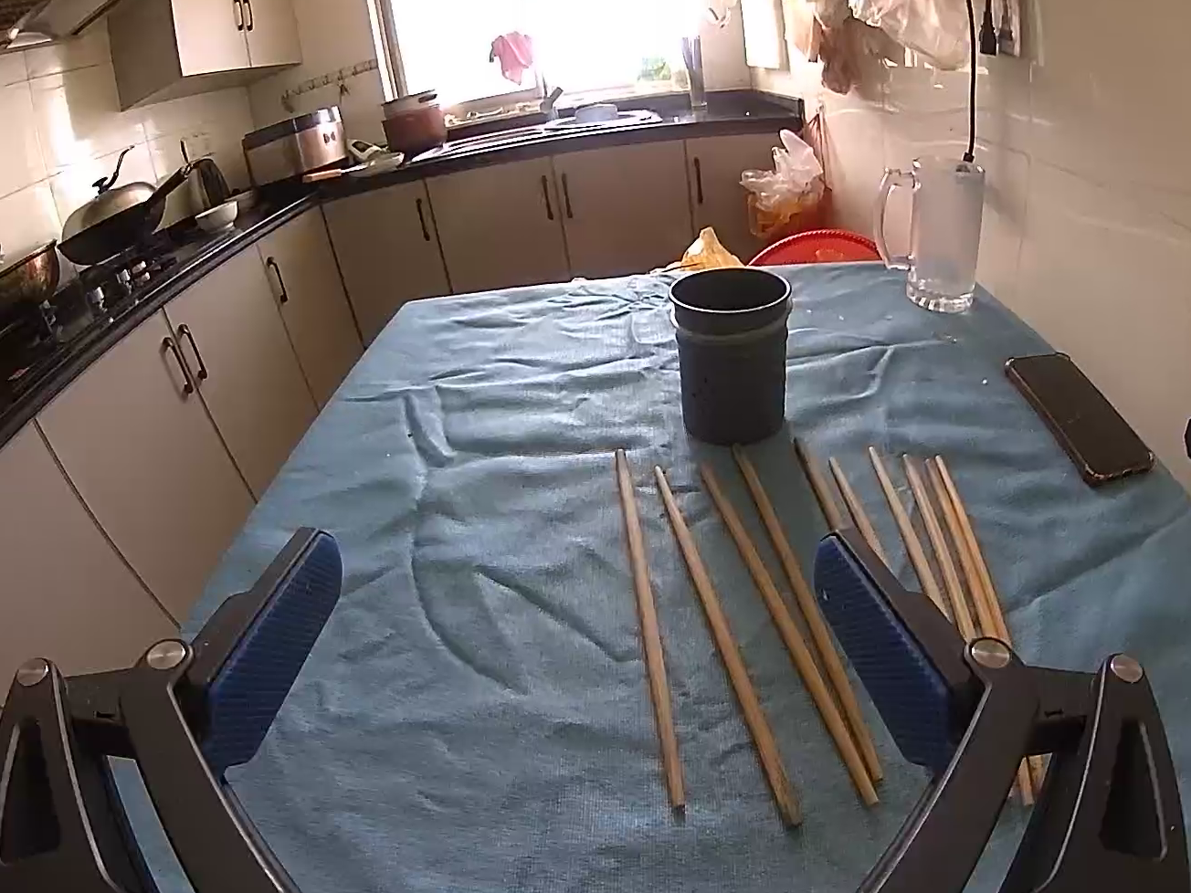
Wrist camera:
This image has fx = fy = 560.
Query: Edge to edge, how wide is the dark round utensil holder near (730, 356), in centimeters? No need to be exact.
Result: 7
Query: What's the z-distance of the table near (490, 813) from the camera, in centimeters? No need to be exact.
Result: 18
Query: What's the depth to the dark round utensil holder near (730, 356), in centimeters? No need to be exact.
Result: 34
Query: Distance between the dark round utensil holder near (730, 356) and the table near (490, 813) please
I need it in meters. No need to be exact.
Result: 0.28
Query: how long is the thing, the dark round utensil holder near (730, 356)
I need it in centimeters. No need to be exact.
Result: 13
